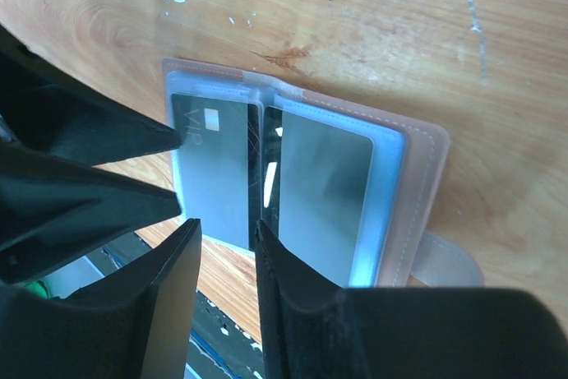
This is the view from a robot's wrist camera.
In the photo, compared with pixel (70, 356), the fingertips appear higher.
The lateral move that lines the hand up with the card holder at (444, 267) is 9 cm to the right.
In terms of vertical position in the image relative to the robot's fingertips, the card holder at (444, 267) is further down.
